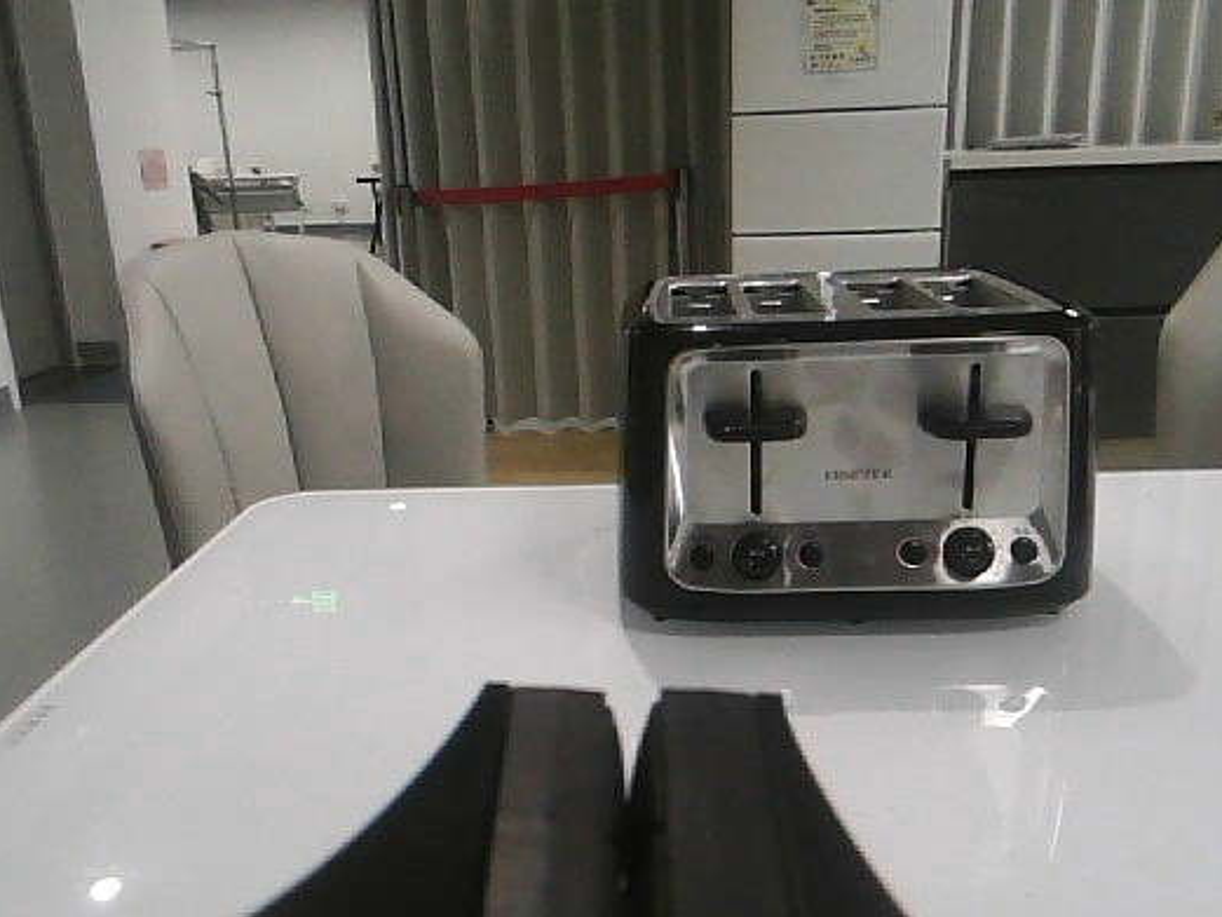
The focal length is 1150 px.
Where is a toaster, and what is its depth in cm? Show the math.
Position in the image: (857, 442)
Edges: (622, 445), (1091, 445)
Span in pixels = 1091 - 622 = 469 px
Physical span ≈ 24.9 cm
Depth = focal length · physical span / span in pixels = 1150 · 24.9 / 469 = 61.1 cm
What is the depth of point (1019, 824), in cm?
45.5
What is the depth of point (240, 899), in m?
0.428
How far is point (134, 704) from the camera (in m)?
0.586
